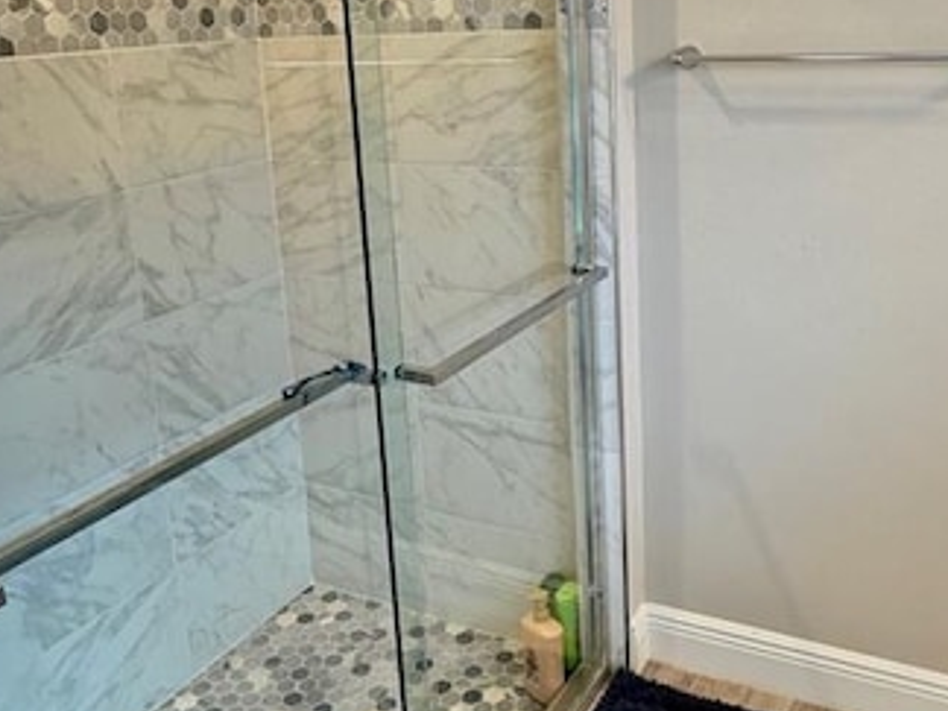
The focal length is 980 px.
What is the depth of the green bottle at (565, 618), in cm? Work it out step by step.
Opposite edges: (555, 573), (576, 669)
Actual size ≈ 20.2 cm
Size in the image = √((576 − 555)² + (669 − 573)²) = 98 px
Depth = focal length × actual size / size in the image = 980 × 20.2 / 98 = 202.0 cm
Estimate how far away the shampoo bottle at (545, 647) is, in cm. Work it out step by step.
Opposite edges: (537, 590), (546, 705)
Actual size ≈ 23.3 cm
Size in the image = √((546 − 537)² + (705 − 590)²) = 115 px
Depth = focal length × actual size / size in the image = 980 × 23.3 / 115 = 198.6 cm
